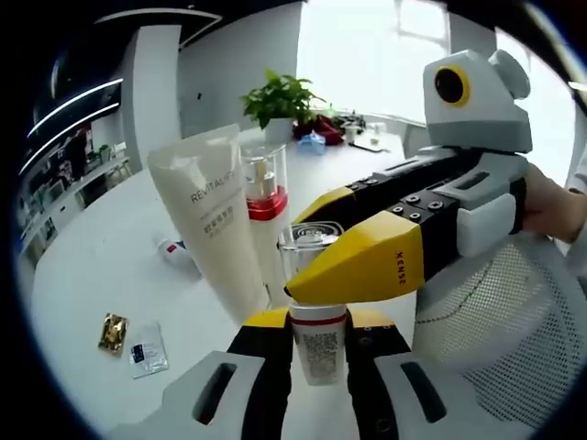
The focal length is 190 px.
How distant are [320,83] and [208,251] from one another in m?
2.367

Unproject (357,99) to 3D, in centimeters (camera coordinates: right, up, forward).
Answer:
(49.1, 140.8, 179.2)

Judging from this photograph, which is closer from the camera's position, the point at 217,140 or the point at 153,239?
the point at 217,140

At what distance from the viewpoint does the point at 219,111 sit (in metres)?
2.252

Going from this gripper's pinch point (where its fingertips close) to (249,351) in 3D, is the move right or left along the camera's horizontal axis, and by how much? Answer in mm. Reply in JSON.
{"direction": "left", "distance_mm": 23}

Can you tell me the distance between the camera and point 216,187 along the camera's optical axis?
89 millimetres

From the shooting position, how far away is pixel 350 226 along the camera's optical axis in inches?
4.10

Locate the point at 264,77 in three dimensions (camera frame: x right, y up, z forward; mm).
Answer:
(-611, 1874, 1867)

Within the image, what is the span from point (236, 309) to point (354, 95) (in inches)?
90.37

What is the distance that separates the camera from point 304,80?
0.802 m

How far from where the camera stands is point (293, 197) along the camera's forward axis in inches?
16.25

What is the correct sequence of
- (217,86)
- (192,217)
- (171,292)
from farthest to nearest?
1. (217,86)
2. (171,292)
3. (192,217)

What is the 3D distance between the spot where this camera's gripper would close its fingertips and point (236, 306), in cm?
5.5

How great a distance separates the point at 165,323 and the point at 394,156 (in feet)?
3.067

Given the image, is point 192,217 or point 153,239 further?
point 153,239

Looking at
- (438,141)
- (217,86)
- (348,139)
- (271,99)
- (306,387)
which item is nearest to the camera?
(438,141)

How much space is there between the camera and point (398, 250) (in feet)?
0.172

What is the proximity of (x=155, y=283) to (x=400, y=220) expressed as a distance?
311mm

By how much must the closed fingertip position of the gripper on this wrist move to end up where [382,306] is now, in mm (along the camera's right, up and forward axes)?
(85, -45, 82)

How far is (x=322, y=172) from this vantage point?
0.544m

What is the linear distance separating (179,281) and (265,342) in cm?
22.4

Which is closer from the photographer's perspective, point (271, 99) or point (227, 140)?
point (227, 140)

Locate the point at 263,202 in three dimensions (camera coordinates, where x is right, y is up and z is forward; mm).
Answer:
(-35, 17, 135)

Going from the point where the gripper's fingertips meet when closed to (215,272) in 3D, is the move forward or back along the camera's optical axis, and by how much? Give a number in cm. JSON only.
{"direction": "back", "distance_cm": 2.3}

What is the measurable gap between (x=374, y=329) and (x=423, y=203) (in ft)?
0.199

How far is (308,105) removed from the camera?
2.608ft

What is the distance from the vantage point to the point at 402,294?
5.7 cm
